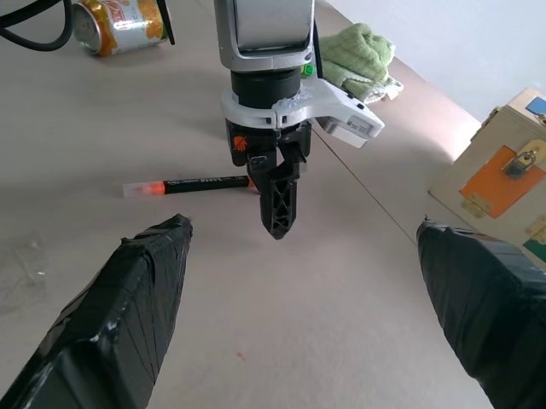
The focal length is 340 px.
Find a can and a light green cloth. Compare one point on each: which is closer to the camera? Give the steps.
Can: at (111, 27), depth ≈ 35.6 cm
Light green cloth: at (357, 55), depth ≈ 48.7 cm
Compare the depths: 35.6 < 48.7
Answer: can
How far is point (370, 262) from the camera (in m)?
0.291
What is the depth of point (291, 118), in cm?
21.5
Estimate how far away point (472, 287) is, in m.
0.072
